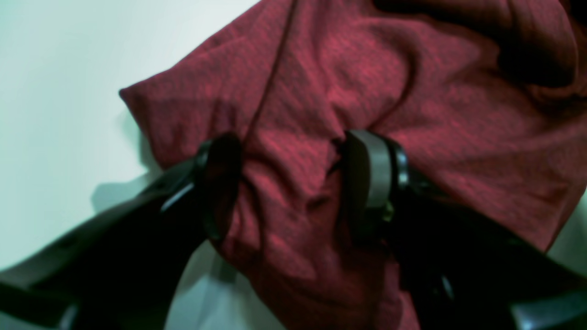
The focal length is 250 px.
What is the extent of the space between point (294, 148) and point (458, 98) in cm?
7.8

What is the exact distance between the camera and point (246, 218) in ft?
0.333

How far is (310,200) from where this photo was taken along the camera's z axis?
97 mm

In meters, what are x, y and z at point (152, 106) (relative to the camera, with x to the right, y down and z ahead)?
(-0.059, -0.025, 0.101)

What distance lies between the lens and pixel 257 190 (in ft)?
0.329

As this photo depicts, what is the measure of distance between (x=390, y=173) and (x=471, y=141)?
0.057m

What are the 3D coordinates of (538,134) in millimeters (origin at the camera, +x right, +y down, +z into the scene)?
(107, -15, 110)

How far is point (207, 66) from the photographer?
0.103 metres

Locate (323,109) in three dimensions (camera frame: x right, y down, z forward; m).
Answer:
(0.010, -0.023, 0.100)

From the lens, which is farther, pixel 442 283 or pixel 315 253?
pixel 315 253

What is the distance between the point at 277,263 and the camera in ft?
0.303

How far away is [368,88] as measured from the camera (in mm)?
108

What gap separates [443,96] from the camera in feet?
0.364

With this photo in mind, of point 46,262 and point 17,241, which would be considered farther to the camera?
point 17,241

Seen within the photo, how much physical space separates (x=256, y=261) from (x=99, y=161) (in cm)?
9.0

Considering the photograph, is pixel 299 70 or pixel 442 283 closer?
pixel 442 283

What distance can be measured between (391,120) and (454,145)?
29 mm

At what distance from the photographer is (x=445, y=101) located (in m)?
0.111

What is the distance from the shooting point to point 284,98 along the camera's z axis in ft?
0.333

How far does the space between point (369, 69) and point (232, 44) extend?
0.196 ft

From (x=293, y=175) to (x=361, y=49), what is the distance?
0.065 meters
